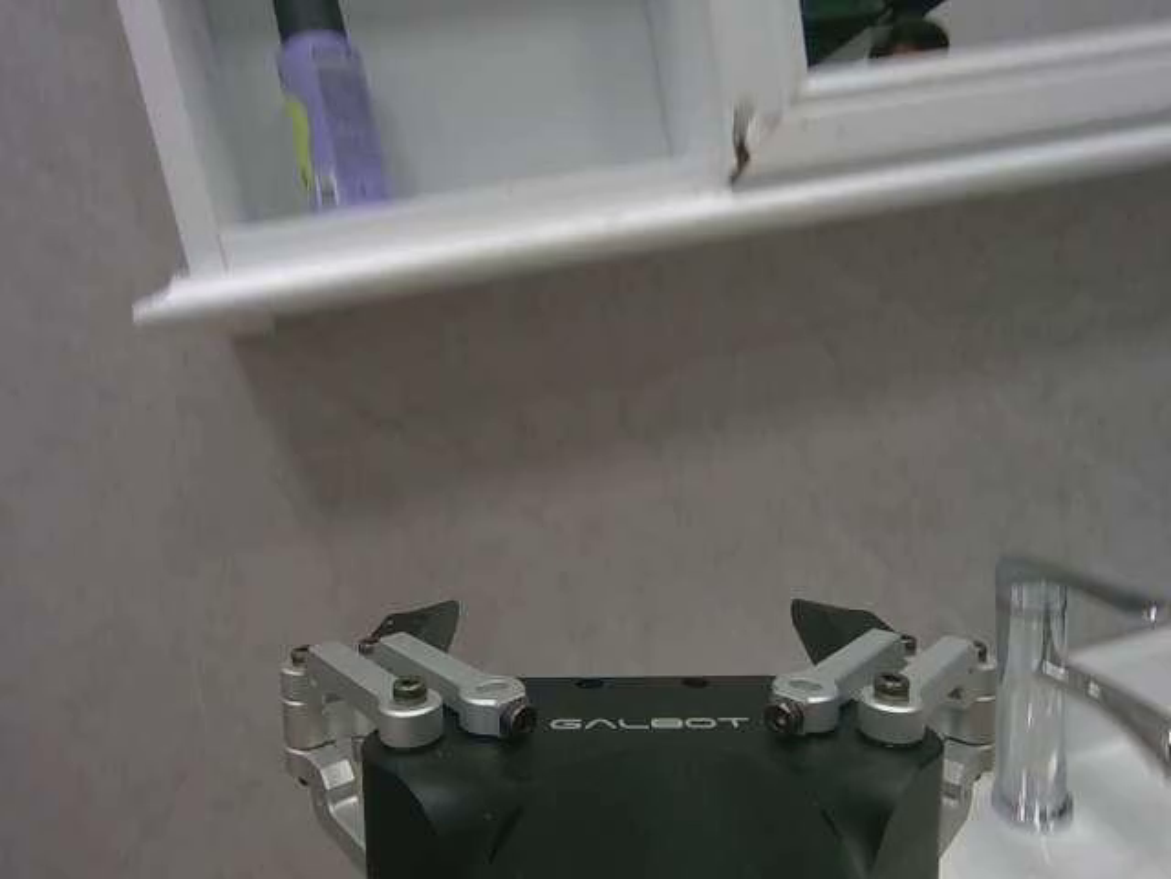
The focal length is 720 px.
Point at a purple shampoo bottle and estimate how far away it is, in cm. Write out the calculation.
Position in the image: (330, 118)
Edge pixels: (289, 109), (366, 92)
Size in the image = √((366 - 289)² + (109 - 92)²) = 79 px
True size ≈ 4.0 cm
Depth = focal length · true size / size in the image = 720 · 4.0 / 79 = 36.5 cm
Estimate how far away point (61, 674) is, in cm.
45.5
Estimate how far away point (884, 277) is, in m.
0.517
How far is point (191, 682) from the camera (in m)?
0.470
